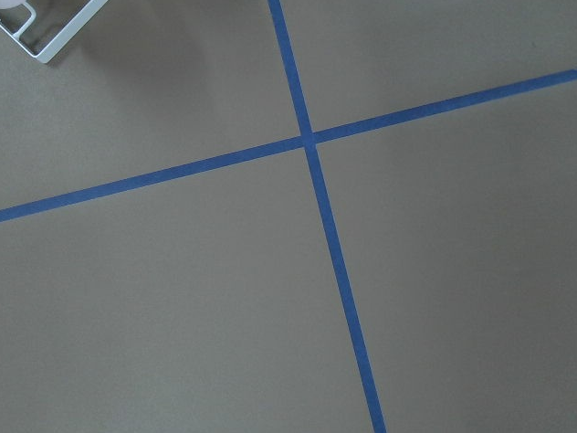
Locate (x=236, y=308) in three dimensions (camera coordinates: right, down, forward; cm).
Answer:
(-4.4, 7.7, 35.8)

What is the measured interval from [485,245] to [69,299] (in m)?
0.35

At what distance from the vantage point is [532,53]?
35.5 centimetres

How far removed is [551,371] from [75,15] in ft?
1.62

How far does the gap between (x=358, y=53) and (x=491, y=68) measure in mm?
112

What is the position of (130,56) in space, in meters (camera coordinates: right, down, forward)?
(-0.135, -0.136, 0.361)

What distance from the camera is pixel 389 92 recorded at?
357 millimetres

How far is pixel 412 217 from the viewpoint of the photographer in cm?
35.6

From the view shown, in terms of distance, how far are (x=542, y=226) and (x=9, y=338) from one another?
0.46 meters

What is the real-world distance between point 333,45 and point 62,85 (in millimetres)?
233

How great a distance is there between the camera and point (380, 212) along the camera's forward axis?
356 mm

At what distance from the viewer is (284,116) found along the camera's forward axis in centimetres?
35.8

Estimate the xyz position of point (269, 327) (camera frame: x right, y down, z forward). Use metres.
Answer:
(-0.016, 0.093, 0.357)

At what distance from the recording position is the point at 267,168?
35.8 cm

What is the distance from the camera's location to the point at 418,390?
0.35 m

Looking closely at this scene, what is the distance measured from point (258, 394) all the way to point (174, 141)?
0.738 ft

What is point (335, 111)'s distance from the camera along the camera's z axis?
1.174 feet

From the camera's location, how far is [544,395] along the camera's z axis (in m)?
0.35
